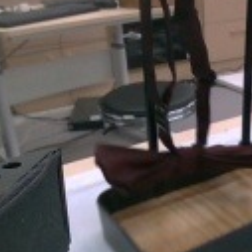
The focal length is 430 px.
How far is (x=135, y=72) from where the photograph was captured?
2.829m

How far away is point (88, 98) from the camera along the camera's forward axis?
8.864 feet

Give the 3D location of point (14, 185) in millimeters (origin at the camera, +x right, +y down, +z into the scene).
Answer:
(-19, 11, 81)

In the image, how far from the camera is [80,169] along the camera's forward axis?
473 millimetres

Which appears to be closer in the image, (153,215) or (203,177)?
(153,215)

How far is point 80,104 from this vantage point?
261.4 cm

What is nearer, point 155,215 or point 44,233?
point 44,233

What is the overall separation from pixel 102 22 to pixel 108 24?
0.024 m

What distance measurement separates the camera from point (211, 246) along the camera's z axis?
0.817ft

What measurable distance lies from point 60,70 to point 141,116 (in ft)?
2.682

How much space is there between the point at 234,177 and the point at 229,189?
2.0 cm

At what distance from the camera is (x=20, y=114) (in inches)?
104.67

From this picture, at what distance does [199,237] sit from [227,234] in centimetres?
4.0

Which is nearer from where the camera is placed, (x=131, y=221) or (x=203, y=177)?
(x=131, y=221)

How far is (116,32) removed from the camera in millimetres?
2053

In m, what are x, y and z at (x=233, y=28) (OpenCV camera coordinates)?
(0.745, -0.676, 2.943)

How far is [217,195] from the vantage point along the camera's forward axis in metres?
0.336
